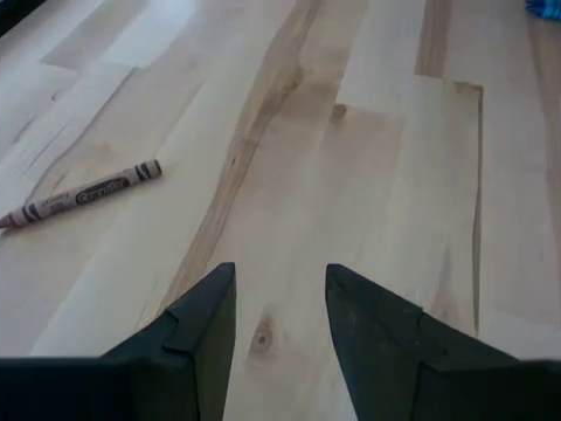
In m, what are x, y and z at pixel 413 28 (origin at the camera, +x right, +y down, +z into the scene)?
(0.099, -0.136, 0.293)

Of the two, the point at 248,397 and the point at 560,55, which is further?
the point at 560,55

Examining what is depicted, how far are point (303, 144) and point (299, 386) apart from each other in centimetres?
13.1

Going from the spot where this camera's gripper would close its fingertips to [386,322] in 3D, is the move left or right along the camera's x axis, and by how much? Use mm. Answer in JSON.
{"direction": "right", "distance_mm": 19}

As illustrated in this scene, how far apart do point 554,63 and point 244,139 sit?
8.50 inches

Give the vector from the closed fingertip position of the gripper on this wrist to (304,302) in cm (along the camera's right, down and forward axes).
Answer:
(1.0, 2.0, 5.9)

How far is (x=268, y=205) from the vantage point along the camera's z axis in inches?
7.79

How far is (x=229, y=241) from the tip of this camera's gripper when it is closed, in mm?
79

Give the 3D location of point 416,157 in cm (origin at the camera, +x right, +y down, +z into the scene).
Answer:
(7.5, -3.0, 21.8)

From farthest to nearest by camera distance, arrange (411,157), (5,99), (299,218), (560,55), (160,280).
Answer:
1. (560,55)
2. (5,99)
3. (411,157)
4. (299,218)
5. (160,280)

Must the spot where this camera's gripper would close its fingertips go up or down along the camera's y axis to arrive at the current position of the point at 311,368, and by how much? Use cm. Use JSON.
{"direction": "down", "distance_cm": 4.3}

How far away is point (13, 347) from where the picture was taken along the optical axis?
15.2 cm

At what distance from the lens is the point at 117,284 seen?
0.170 m

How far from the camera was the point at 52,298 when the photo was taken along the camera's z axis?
0.165 meters

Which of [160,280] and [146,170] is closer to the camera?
[160,280]

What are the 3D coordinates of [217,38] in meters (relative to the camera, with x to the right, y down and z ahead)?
(-0.048, -0.131, 0.286)

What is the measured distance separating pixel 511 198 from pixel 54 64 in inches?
12.15

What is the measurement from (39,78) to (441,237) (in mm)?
280

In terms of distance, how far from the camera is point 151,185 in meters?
0.204

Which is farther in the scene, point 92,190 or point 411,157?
point 411,157

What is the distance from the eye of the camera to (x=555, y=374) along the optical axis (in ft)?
0.127

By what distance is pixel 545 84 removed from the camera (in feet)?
0.841

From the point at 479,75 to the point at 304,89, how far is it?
0.117 meters

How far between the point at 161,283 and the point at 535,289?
0.167 metres

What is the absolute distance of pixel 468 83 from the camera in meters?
0.256

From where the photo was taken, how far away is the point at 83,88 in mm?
251

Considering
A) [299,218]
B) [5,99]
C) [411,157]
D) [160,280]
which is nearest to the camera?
[160,280]
